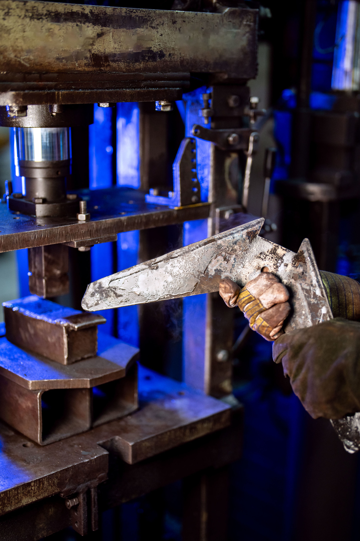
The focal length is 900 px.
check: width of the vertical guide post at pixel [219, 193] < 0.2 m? Yes.
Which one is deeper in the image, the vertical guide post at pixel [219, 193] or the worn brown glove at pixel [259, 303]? The vertical guide post.
